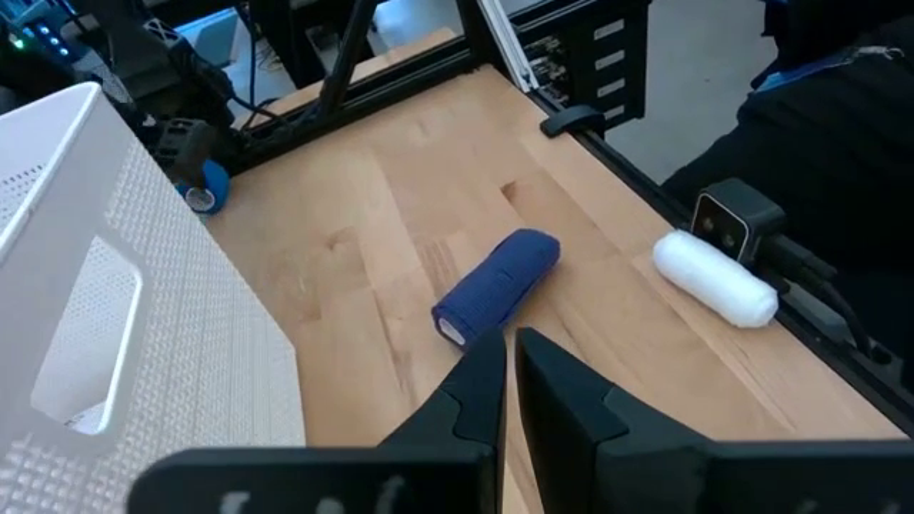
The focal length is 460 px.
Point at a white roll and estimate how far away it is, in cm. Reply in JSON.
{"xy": [693, 264], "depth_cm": 28.8}
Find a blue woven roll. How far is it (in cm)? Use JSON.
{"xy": [474, 309], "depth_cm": 30.3}
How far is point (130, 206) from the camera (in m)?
0.20
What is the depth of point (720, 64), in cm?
178.3
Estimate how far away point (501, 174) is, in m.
0.44
